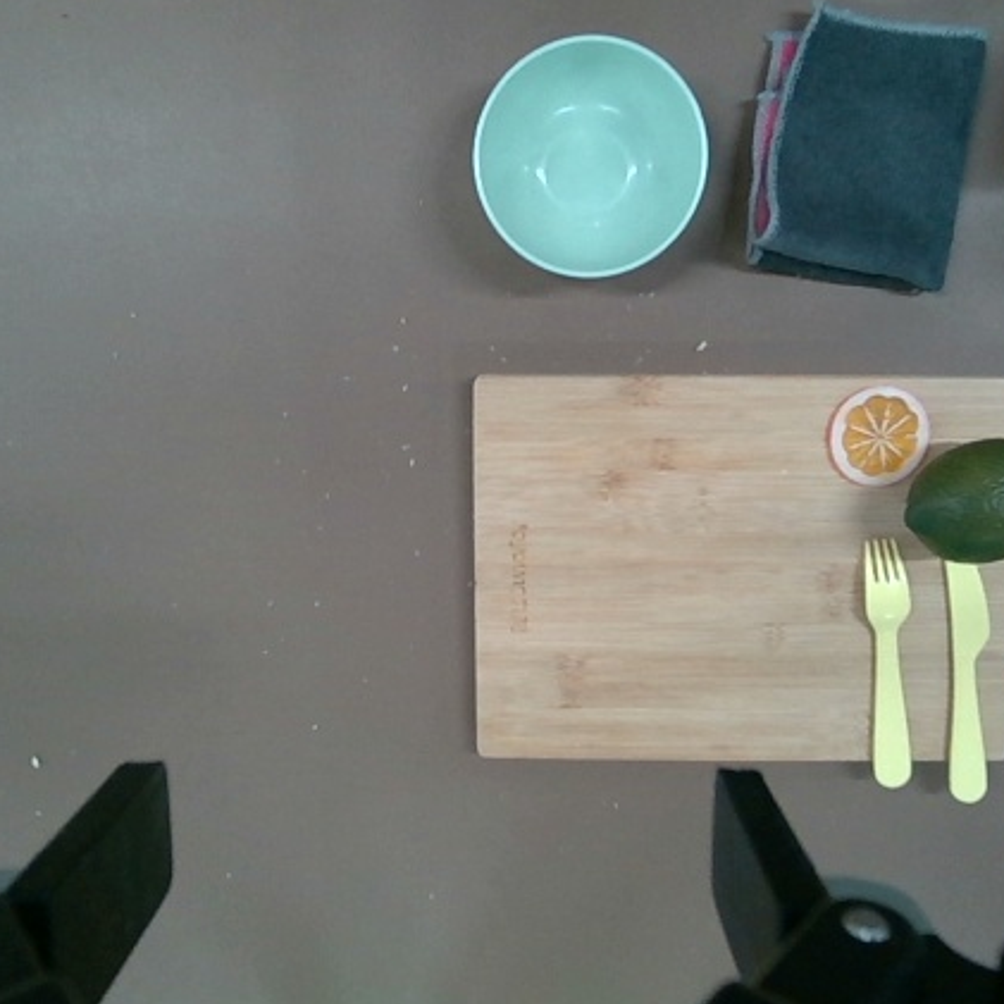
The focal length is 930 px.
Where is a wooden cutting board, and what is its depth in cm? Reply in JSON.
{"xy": [695, 568], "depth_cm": 54.8}
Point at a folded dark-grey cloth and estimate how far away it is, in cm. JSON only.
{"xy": [866, 144], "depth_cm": 49.8}
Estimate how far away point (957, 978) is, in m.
0.10
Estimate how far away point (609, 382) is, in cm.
53.0
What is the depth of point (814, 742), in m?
0.57
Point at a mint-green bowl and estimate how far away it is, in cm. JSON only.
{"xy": [587, 153], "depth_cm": 50.8}
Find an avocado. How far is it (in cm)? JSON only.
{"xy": [988, 499], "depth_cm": 47.7}
